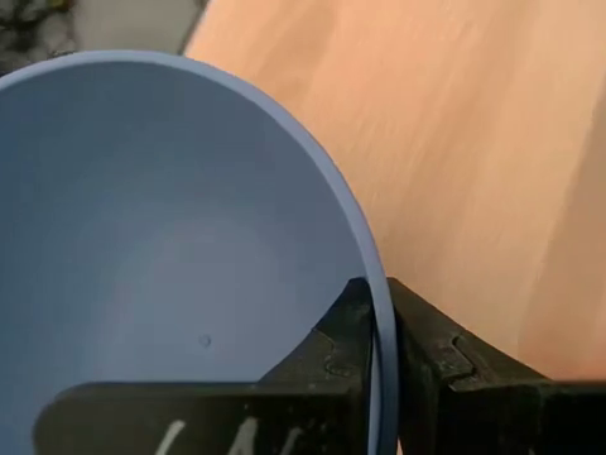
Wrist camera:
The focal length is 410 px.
Which one is deeper in the image, the shelf board at x=538, y=151 or the surface at x=499, y=364?
It would be the shelf board at x=538, y=151.

At what distance from the camera does the surface at x=437, y=316 appear?
I'd say 79 mm.

Which is nearer to the camera, would you say: the surface at x=471, y=156 or the surface at x=313, y=236?
Pretty sure it's the surface at x=313, y=236.

Find the distance between the surface at x=245, y=137 and the camera.
It's 120 mm away.

Could you work out the distance between the shelf board at x=538, y=151 and the surface at x=245, y=137?
About 100 mm.

Depth of the surface at x=125, y=81 from the viewer?
Looks like 117 mm.

what depth is the surface at x=212, y=138 at
The depth is 126 mm.

Roughly how far is the surface at x=125, y=81 from the surface at x=499, y=364 in the actual scene?
Estimated: 115 mm.

